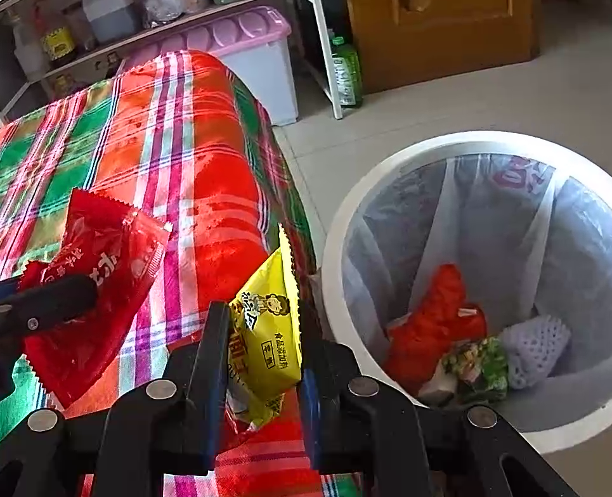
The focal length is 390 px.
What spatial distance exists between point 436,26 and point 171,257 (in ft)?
4.15

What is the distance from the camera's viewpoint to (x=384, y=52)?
113.2 cm

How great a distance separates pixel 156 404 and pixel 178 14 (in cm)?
128.1

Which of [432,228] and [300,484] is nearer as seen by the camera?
[300,484]

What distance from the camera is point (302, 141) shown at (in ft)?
3.69

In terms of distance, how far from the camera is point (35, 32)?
0.90 m

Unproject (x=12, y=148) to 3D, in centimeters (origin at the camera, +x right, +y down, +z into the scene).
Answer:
(-33.2, -11.0, 34.3)

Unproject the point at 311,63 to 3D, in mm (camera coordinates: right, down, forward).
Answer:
(33, -651, 1274)

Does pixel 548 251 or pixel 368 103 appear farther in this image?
pixel 368 103

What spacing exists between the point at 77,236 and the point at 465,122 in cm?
115.1

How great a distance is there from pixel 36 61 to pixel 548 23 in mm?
2362

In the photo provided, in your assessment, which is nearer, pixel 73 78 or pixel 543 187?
pixel 543 187

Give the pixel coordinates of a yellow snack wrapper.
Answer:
(269, 336)

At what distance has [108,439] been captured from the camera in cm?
6.0

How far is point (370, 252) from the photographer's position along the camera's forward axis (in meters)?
0.29

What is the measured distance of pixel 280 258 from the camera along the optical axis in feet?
0.40

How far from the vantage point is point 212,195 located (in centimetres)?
22.9

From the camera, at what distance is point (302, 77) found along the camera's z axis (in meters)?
1.35
